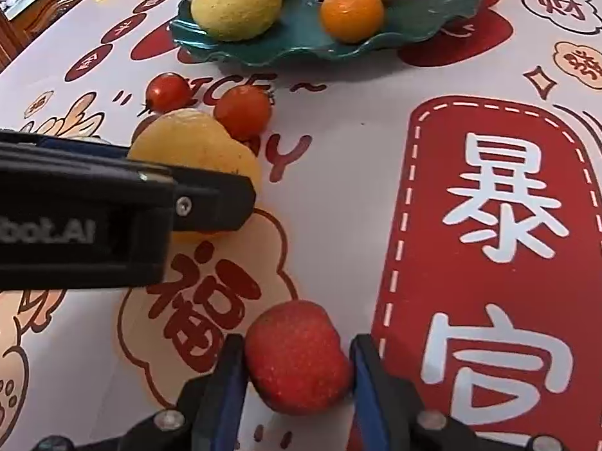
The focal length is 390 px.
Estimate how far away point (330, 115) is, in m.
0.196
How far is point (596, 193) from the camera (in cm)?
13.7
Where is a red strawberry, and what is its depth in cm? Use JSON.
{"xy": [298, 364], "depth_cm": 10.5}
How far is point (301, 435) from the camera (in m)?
0.117
